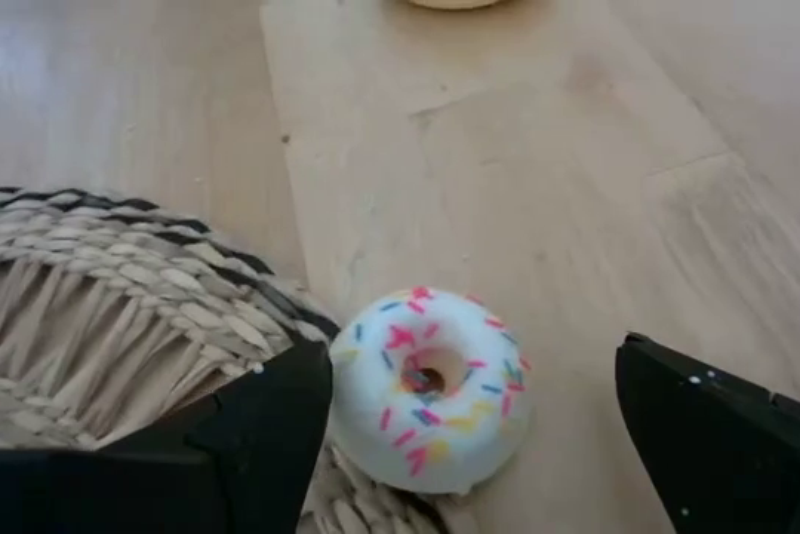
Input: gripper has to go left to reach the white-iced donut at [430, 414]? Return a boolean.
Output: true
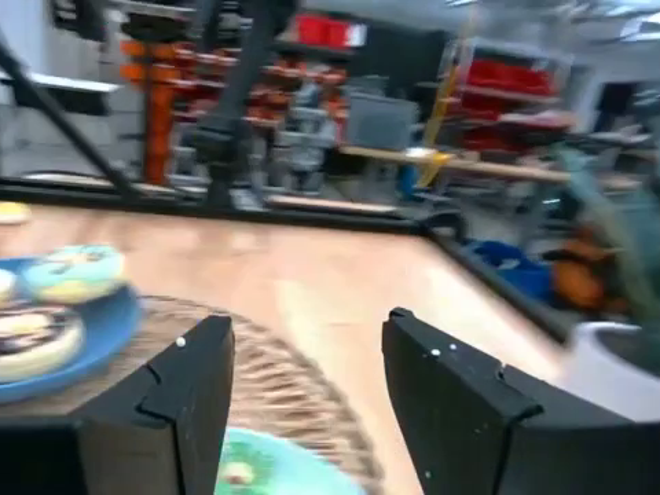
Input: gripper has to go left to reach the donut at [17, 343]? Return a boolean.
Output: true
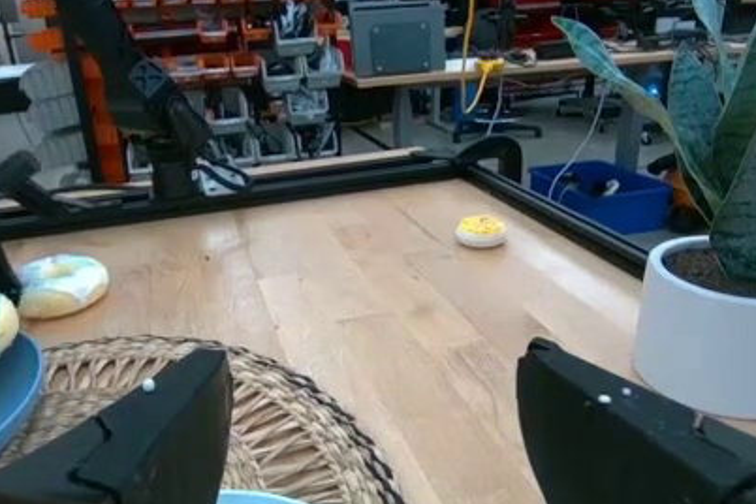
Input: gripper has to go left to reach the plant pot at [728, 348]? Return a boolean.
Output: false
